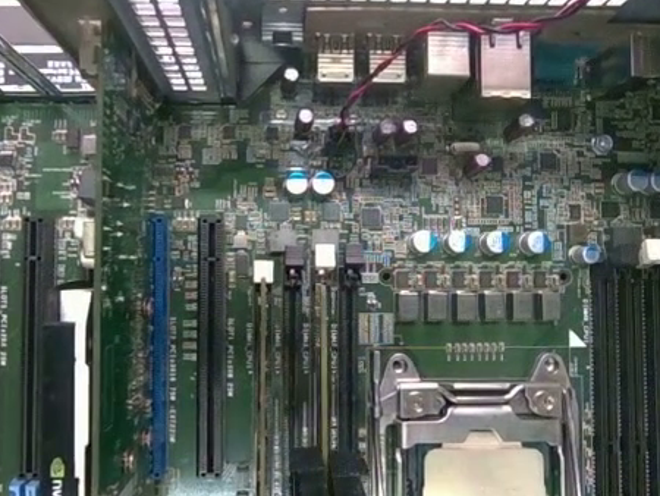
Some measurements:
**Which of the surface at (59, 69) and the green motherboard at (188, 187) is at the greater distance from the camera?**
the green motherboard at (188, 187)

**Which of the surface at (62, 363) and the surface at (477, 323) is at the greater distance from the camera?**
the surface at (477, 323)

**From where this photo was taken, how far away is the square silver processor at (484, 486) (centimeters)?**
20.6 centimeters

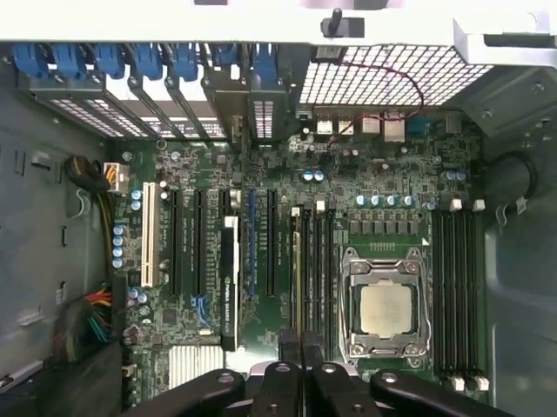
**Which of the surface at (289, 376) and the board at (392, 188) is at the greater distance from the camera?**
the board at (392, 188)

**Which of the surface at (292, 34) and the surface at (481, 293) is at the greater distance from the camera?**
the surface at (481, 293)

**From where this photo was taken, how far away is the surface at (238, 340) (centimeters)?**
23.2 centimeters

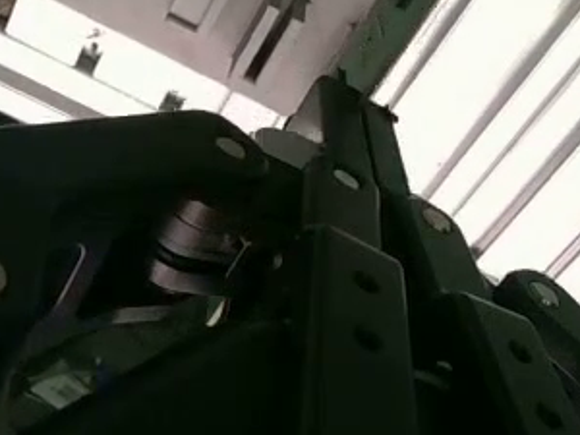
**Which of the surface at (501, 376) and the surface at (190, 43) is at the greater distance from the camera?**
the surface at (190, 43)

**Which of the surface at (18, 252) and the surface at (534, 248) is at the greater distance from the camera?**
the surface at (534, 248)

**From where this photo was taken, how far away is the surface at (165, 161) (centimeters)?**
10.6 centimeters

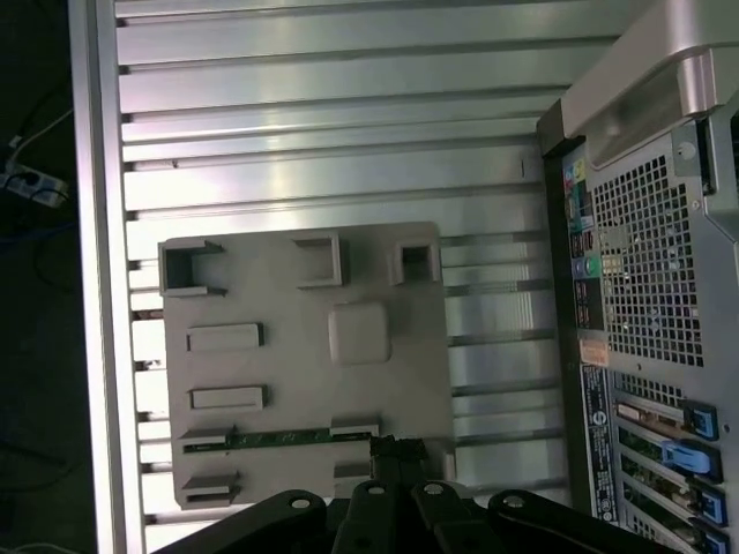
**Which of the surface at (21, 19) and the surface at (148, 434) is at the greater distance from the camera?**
the surface at (21, 19)

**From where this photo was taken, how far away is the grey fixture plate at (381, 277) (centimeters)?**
35.6 centimeters

